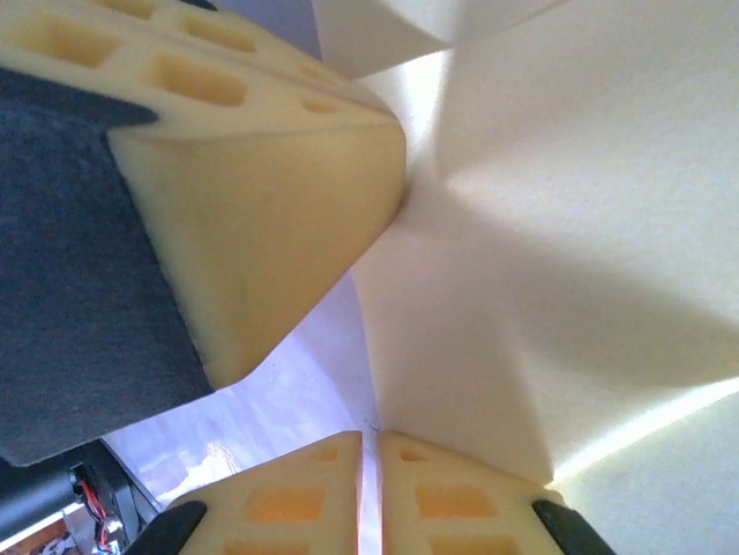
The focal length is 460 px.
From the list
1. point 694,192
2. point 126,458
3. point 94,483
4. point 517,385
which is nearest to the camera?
point 694,192

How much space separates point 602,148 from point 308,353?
73 mm

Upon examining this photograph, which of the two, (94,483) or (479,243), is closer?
(479,243)

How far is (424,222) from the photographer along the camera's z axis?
0.232ft

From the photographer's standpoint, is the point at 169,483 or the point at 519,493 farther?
the point at 169,483

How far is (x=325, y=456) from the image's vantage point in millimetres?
80

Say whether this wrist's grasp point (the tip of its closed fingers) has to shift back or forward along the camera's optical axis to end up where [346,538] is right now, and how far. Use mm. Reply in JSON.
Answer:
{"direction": "back", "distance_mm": 37}

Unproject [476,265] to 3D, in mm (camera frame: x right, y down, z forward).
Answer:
(16, -2, 66)

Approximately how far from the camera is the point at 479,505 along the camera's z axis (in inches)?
2.62

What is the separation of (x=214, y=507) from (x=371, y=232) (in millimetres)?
45

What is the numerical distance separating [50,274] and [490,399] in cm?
6.0

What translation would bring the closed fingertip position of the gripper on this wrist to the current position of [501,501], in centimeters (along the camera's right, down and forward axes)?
(1.8, -0.4, -2.9)

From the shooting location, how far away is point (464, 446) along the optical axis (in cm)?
7.8

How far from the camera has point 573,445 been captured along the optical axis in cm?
6.4

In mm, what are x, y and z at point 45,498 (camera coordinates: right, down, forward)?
(-225, 150, 312)

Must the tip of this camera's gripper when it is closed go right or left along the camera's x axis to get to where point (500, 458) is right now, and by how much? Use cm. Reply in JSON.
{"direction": "right", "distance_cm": 2.1}

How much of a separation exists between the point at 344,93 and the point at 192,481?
182 millimetres

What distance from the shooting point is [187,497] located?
0.215 ft

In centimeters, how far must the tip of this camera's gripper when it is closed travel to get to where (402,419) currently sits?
1.2

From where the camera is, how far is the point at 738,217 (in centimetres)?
4.4

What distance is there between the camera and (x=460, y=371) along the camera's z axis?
7.4 cm

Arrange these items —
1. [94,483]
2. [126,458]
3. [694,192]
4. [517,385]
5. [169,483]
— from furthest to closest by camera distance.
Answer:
[94,483]
[126,458]
[169,483]
[517,385]
[694,192]

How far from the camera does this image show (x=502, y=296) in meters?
0.065

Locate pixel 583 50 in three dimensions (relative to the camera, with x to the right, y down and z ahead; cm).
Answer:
(2.3, -2.5, 4.9)

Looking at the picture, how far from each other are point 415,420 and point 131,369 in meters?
0.051

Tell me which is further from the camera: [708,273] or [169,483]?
[169,483]
